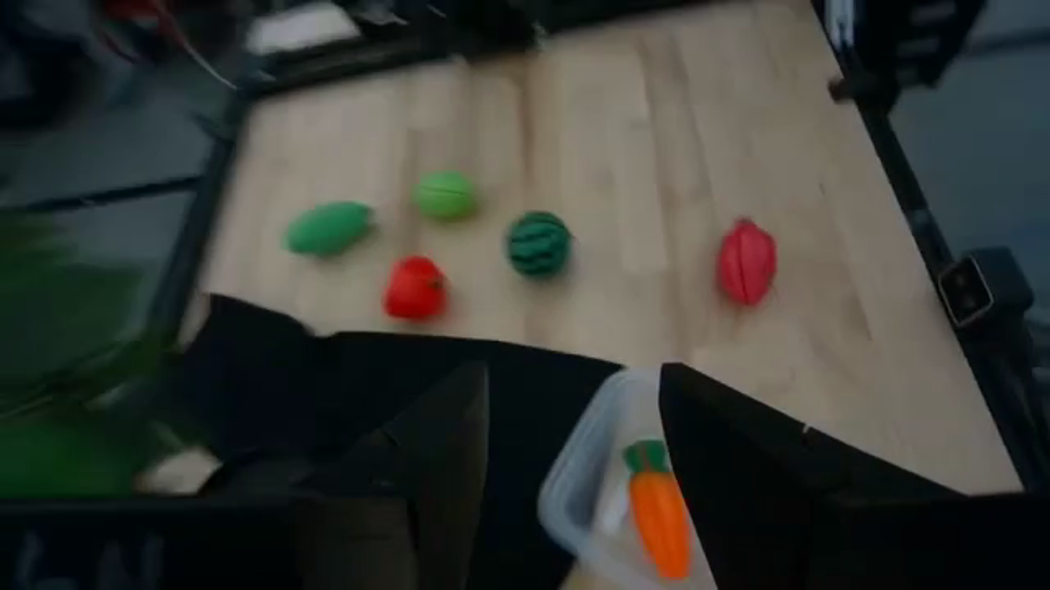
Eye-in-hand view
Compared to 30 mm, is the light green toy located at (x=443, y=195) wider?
yes
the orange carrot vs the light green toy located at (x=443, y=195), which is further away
the light green toy
